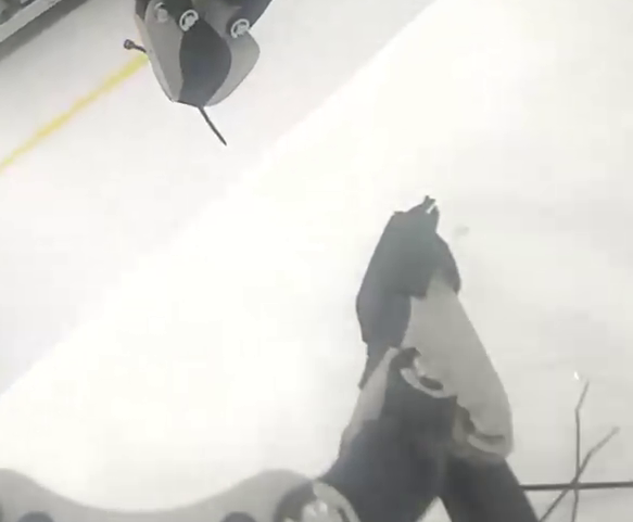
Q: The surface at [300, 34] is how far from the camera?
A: 188.4 centimetres
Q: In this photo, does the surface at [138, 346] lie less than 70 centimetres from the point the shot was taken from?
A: yes
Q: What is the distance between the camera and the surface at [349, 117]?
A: 48.7 centimetres
